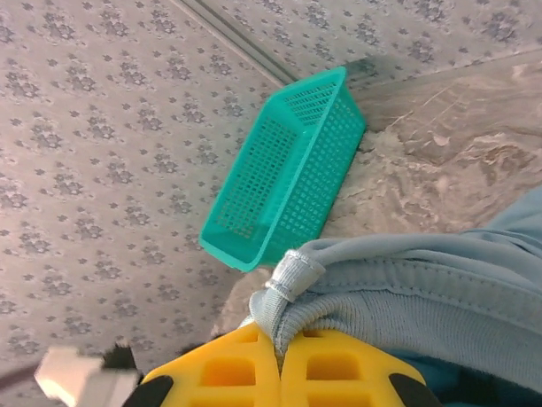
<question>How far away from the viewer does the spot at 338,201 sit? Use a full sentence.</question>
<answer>From the lens, the spot at 338,201 is about 0.563 metres away.</answer>
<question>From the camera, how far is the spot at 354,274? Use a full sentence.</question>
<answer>The image puts the spot at 354,274 at a depth of 0.084 metres.</answer>
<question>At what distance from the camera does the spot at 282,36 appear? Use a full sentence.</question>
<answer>From where the picture was taken, the spot at 282,36 is about 0.654 metres away.</answer>
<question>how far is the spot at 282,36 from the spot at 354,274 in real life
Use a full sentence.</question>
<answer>In the real scene, the spot at 354,274 and the spot at 282,36 are separated by 0.660 metres, point to point.</answer>
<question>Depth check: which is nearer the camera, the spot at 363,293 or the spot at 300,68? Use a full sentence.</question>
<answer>Out of the spot at 363,293 and the spot at 300,68, closest to the camera is the spot at 363,293.</answer>
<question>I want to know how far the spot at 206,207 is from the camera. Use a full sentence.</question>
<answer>In camera coordinates, the spot at 206,207 has a depth of 0.733 metres.</answer>
